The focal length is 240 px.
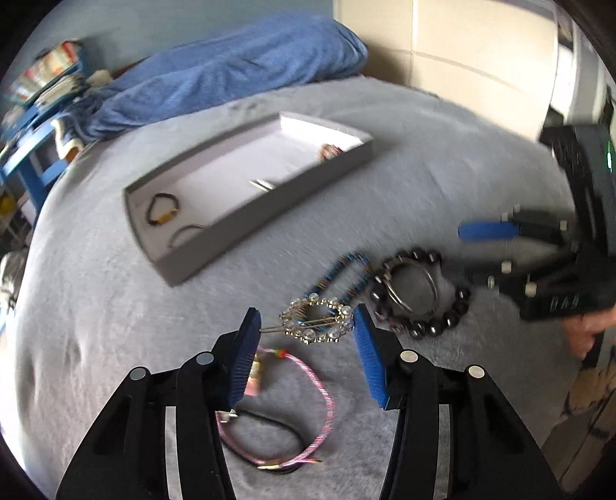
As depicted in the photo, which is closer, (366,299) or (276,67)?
(366,299)

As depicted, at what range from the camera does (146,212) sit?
247 mm

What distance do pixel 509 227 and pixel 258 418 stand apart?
0.777ft

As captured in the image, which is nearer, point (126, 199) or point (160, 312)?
point (160, 312)

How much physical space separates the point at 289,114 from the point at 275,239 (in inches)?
10.57

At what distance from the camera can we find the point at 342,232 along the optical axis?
0.213 m

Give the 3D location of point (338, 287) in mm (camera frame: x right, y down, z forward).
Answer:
(23, 25, 175)

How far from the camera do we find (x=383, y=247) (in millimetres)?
199

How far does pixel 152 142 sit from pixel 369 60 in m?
1.675

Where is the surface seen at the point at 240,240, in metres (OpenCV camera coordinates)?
(-0.062, -0.012, 0.210)

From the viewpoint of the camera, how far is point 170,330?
0.155 metres

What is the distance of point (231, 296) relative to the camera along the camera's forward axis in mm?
174

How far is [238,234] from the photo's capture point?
201 mm

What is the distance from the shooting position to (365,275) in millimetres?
177

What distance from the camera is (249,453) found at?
100 mm

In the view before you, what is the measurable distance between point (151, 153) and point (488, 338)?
0.616 m

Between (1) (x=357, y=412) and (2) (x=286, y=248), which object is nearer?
(1) (x=357, y=412)

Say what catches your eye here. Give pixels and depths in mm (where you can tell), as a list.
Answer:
- pink cord bracelet (327, 404)
- black cord (270, 420)
- pearl hair clip (316, 321): 130 mm
- blue beaded bracelet (343, 269)
